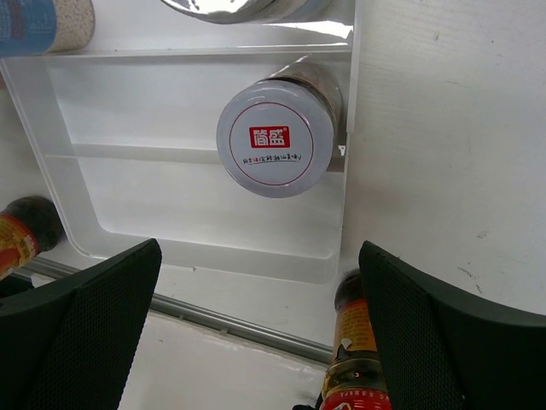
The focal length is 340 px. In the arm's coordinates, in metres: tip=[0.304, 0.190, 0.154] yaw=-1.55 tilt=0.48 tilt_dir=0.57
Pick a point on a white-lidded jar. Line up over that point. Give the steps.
White-lidded jar: at (277, 131)
Going straight down, the gripper lands at: (283, 204)
Error right in the picture ≈ -0.003 m
Error up in the picture ≈ 0.040 m
Picture right, in the arm's axes = (cos(yaw), sin(yaw)) = (cos(-1.55), sin(-1.55)) = (0.021, -1.000)
Picture up, in the arm's axes = (-sin(yaw), cos(yaw)) = (1.000, 0.021)
Move = error right × picture right + error up × picture up = -0.003 × (0.021, -1.000) + 0.040 × (1.000, 0.021) = (0.040, 0.004) m
Goal = tip + move = (0.304, 0.190) + (0.040, 0.004) = (0.344, 0.194) m
Distance to move = √(0.040² + 0.004²) = 0.040 m
Lined up before the move (within 0.02 m)? 0.040 ≥ 0.02, so no
